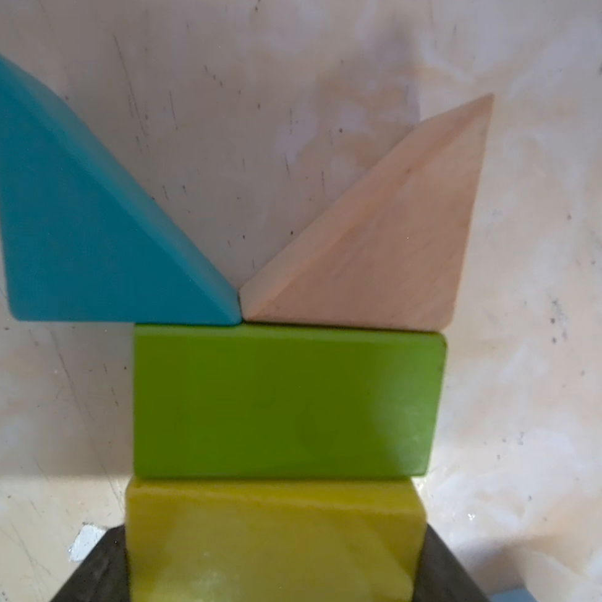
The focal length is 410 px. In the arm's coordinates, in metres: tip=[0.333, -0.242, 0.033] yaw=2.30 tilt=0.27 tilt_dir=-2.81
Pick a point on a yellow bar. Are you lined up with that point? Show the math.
Yellow bar: pixel (272, 517)
Spot straight below the gripper: (260, 549)
Offset right in the picture ≈ 0.001 m
Offset up in the picture ≈ 0.018 m
Picture right, in the arm's axes = (cos(yaw), sin(yaw)) = (cos(2.30), sin(2.30)) = (-0.666, 0.746)
Picture up, in the arm's axes = (-sin(yaw), cos(yaw)) = (-0.746, -0.666)
Move = offset right × picture right + offset up × picture up = 0.001 × (-0.666, 0.746) + 0.018 × (-0.746, -0.666) = (-0.014, -0.011) m
Goal = tip + move = (0.333, -0.242) + (-0.014, -0.011) = (0.319, -0.253) m
Distance to move = √((-0.014)² + (-0.011)²) = 0.018 m
Lined up (within 0.02 m)? 0.018 < 0.02, so yes
